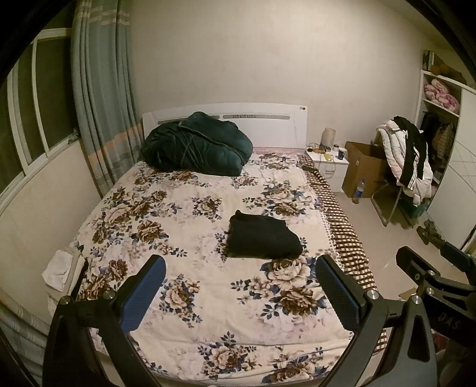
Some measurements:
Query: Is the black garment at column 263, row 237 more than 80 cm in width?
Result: Nope.
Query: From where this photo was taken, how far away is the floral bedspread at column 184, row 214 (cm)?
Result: 101.6 cm.
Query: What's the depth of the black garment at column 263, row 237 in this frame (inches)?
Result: 33.9 in.
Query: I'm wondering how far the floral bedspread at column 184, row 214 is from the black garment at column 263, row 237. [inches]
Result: 18.2 in.
